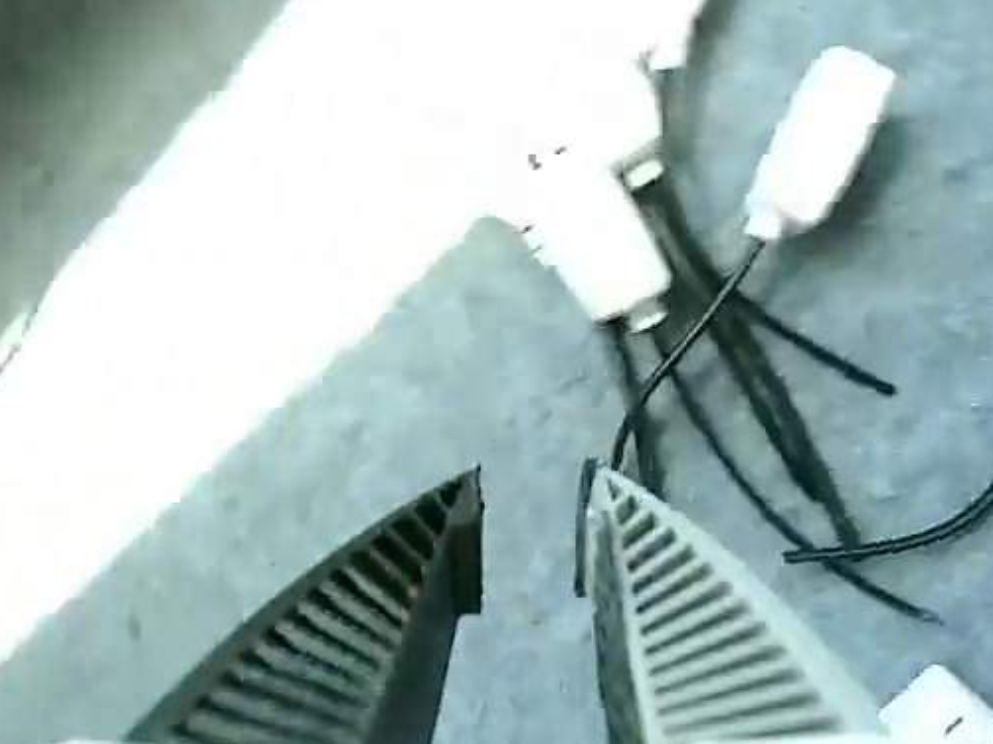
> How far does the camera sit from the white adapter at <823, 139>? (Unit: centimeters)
around 24.8 centimeters
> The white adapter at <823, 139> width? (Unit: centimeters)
around 2.6 centimeters
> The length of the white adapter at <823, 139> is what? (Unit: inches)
around 2.2 inches
